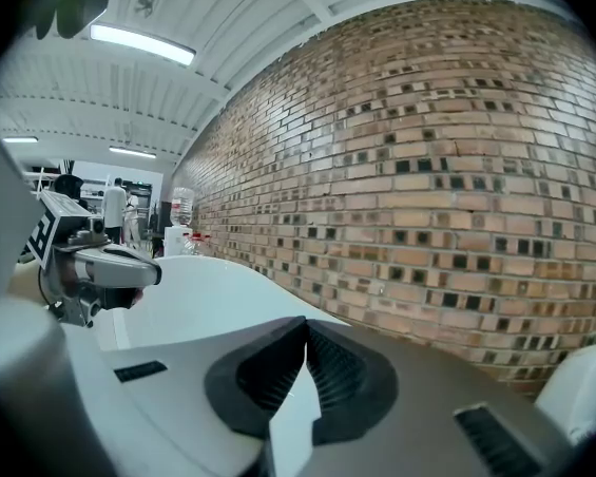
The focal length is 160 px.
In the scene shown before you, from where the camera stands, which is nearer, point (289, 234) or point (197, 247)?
point (289, 234)

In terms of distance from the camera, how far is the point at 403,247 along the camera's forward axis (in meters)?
0.45

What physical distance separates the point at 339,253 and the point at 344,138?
1.558 feet

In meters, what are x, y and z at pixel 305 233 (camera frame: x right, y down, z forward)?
(0.032, -0.021, 0.701)

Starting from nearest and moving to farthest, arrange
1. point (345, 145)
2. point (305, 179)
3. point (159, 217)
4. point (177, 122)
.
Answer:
point (345, 145) → point (305, 179) → point (159, 217) → point (177, 122)

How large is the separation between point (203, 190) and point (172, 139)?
3106mm

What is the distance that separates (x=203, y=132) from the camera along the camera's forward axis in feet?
6.97

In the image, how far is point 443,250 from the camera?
0.37m

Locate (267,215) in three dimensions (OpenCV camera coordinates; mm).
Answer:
(-172, -127, 878)

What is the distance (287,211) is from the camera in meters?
0.78

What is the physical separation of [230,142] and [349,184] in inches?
50.97

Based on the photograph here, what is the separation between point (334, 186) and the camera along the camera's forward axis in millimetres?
612

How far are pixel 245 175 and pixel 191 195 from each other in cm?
106.6

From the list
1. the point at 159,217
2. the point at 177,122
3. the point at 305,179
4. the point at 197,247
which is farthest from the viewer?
the point at 177,122

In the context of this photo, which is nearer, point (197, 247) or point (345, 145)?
point (345, 145)

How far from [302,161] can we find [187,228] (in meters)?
1.51

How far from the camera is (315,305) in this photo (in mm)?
652

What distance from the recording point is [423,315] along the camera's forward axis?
389 millimetres

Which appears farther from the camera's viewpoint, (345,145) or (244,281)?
(244,281)

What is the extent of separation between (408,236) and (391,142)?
0.34 metres

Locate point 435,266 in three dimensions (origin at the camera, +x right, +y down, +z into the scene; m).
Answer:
(0.409, 0.083, 0.381)

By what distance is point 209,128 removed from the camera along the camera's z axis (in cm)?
189.0

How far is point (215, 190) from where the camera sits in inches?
56.22
